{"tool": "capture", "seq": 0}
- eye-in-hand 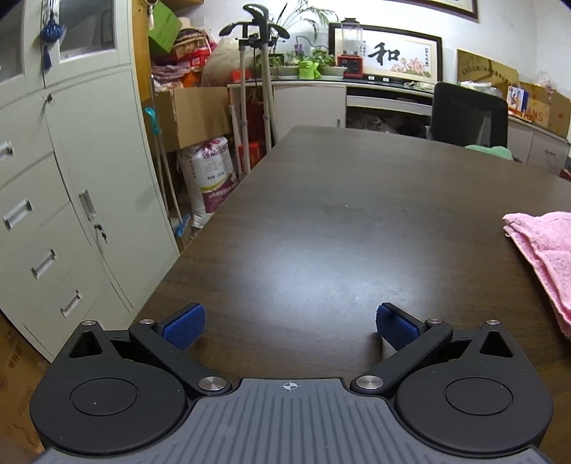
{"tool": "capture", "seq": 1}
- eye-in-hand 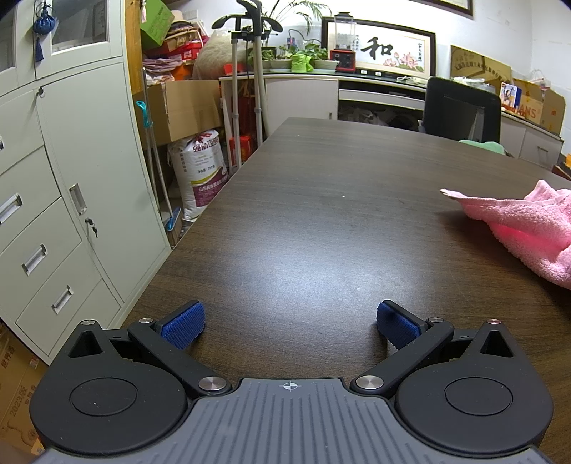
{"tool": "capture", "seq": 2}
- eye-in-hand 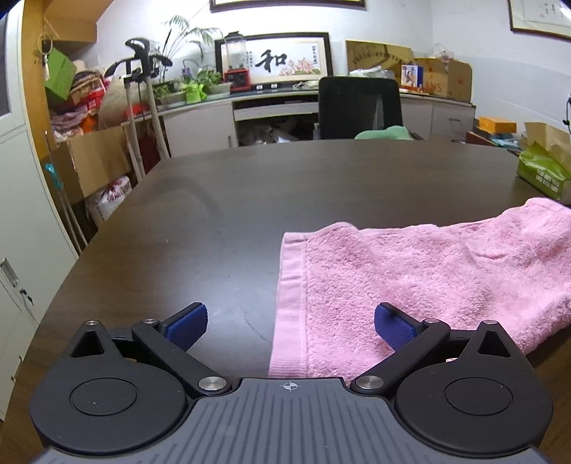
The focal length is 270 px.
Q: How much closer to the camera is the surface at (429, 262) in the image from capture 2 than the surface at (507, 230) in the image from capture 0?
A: 0.03 m.
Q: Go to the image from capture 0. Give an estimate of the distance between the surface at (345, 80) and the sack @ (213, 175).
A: 0.97 m.
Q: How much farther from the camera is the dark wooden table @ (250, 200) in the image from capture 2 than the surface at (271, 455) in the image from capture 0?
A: 0.30 m.
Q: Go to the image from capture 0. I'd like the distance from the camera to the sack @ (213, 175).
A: 1.48 m.
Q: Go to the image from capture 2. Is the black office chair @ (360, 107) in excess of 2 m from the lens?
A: No.
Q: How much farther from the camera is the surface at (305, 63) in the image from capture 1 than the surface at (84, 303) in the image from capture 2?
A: 1.08 m.
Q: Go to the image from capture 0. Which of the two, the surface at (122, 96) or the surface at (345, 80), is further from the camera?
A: The surface at (345, 80).
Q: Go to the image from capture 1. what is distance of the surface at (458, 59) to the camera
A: 1.36 m.
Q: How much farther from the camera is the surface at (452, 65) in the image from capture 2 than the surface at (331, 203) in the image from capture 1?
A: 1.03 m.
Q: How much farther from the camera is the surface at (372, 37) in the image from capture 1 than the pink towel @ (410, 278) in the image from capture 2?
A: 1.27 m.
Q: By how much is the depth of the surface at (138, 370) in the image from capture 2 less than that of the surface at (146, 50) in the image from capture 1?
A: 1.26 m.
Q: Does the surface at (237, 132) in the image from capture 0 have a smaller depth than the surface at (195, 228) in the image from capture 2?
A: No.
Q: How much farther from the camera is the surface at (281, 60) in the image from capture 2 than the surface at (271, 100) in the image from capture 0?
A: 0.43 m.
